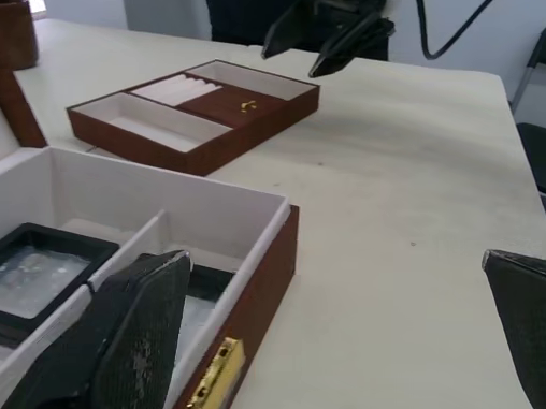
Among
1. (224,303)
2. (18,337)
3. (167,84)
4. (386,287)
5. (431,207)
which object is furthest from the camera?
(167,84)

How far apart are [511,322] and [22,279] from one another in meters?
0.239

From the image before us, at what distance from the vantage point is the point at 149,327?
0.076 m

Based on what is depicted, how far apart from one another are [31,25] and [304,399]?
2.015 feet

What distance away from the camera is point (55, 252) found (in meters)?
0.255

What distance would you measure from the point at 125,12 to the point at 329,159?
77.2cm

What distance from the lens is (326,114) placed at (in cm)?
48.1

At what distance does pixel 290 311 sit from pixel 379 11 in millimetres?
278

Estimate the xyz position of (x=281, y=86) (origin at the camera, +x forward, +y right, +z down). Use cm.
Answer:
(50.2, 1.0, -13.8)

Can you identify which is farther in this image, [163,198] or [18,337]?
[163,198]

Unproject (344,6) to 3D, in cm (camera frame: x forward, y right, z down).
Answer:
(38.2, 6.4, -17.8)

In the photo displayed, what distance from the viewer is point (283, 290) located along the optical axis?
236mm

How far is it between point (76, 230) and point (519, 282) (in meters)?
0.271

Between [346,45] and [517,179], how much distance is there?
0.644ft

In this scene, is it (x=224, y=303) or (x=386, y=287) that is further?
(x=386, y=287)

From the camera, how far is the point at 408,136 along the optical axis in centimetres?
43.4

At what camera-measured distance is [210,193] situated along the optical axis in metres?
0.239

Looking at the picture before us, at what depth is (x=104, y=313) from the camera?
0.068 meters

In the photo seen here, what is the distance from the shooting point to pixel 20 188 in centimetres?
25.7

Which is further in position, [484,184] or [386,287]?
[484,184]

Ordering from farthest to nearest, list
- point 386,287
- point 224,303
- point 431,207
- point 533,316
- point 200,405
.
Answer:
point 431,207
point 386,287
point 224,303
point 200,405
point 533,316

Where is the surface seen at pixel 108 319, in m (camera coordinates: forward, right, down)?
(0.066, -0.025, 0.018)

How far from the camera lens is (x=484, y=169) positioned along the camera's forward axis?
14.98 inches
